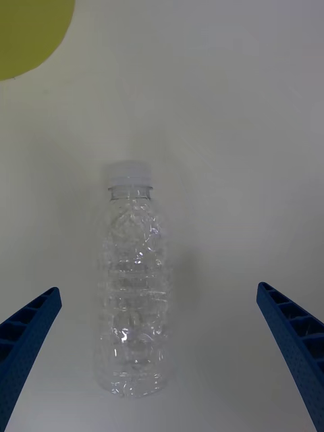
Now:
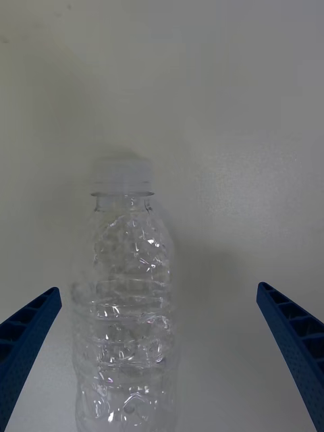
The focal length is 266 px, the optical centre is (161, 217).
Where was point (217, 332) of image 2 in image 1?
[207, 304]
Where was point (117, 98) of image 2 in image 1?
[123, 128]
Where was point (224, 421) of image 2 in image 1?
[219, 386]
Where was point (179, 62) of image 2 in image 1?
[166, 102]
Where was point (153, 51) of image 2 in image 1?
[148, 96]
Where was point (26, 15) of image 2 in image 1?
[59, 76]
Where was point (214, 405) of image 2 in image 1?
[209, 372]
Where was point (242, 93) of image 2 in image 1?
[212, 121]
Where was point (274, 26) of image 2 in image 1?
[229, 78]
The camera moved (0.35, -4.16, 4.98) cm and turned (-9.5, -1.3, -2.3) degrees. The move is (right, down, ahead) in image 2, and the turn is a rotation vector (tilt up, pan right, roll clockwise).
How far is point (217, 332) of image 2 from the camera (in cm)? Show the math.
In image 1: (207, 304)
Lens distortion: small
Without the rotation = (207, 304) rotated by (9.5, 1.3, 2.3) degrees = (209, 259)
Shift in y = 259 - 332 = -73 px
Pixels from centre = 259 - 217 = 42 px
Depth = (focal length * move down - pixels from centre * move ahead) / shift = (266 * (-4.16) - 42 * 4.98) / (-73) = (-1106.56 - 209.16) / (-73) = -1315.72 / (-73) = 18.0 cm
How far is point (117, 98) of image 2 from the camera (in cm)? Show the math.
In image 1: (123, 128)
Lens distortion: small
Without the rotation = (123, 128) rotated by (9.5, 1.3, 2.3) degrees = (131, 74)
Shift in y = 74 - 98 = -24 px
Pixels from centre = 74 - 217 = -143 px
Depth = (focal length * move down - pixels from centre * move ahead) / shift = (266 * (-4.16) - (-143) * 4.98) / (-24) = (-1106.56 - (-712.14)) / (-24) = -394.42 / (-24) = 16.4 cm
